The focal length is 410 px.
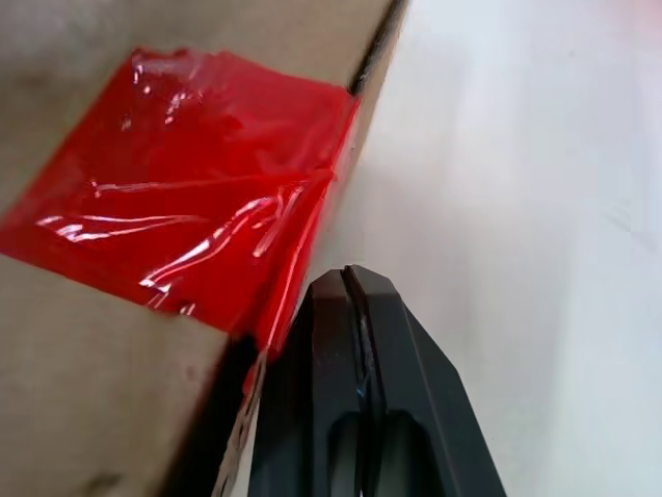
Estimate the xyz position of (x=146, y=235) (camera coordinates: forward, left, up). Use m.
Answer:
(0.069, 0.031, 0.002)

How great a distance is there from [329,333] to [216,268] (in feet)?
0.069

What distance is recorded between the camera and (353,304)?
0.074m

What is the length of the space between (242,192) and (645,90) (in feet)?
0.650

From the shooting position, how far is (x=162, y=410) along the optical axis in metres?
0.061

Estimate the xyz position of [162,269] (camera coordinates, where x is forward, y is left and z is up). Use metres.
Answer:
(0.066, 0.027, -0.003)

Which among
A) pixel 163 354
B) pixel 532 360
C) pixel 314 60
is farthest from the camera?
pixel 532 360

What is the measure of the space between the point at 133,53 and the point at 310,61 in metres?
0.037

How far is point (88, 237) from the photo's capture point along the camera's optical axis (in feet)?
0.221

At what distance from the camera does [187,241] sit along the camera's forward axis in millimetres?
69

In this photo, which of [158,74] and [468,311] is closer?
[158,74]

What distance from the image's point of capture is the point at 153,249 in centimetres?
6.8

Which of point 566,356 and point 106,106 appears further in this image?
point 566,356

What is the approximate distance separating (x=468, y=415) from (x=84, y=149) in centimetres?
7.8

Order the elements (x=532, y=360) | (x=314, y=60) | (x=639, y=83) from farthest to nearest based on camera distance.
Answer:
(x=639, y=83)
(x=532, y=360)
(x=314, y=60)

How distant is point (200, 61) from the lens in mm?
87

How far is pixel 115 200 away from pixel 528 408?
11.9 cm

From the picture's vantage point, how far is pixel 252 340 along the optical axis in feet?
0.216

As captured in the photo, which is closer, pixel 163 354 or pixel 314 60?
pixel 163 354

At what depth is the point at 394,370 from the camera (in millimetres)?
61

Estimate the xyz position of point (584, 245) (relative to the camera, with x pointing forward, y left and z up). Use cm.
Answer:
(14.6, -8.9, 0.1)

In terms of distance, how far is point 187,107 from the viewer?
8.2 centimetres
